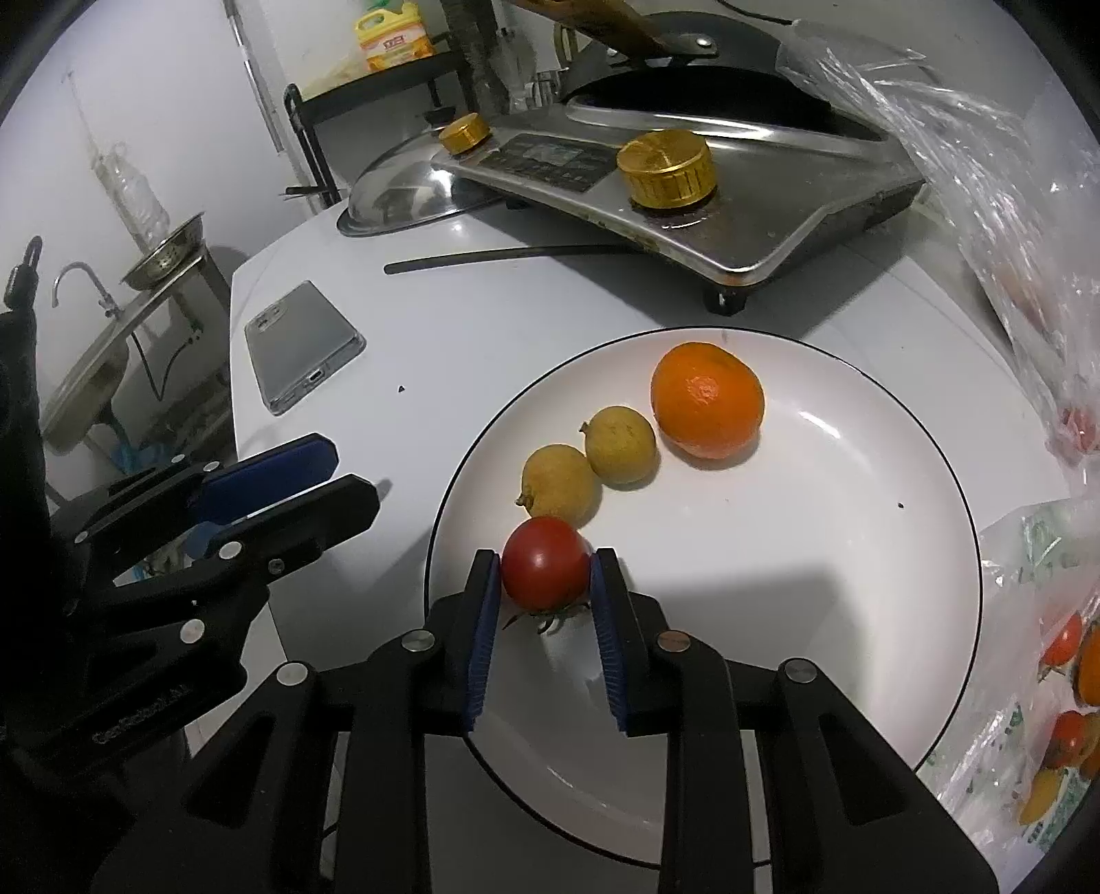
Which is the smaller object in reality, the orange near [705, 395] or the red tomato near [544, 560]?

the red tomato

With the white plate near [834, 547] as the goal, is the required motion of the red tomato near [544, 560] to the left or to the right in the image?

right

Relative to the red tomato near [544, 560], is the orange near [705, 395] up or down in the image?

up

